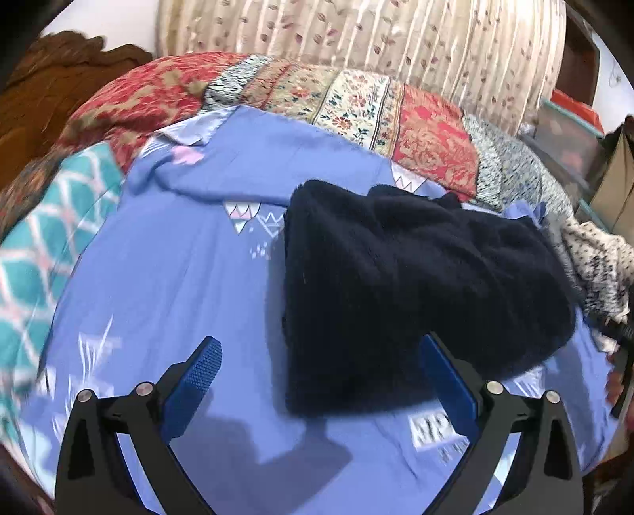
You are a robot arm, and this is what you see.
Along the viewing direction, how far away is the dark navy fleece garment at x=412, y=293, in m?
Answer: About 0.191 meters from the camera.
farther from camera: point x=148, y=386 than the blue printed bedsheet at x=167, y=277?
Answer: no
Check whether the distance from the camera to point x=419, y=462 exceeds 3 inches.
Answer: yes
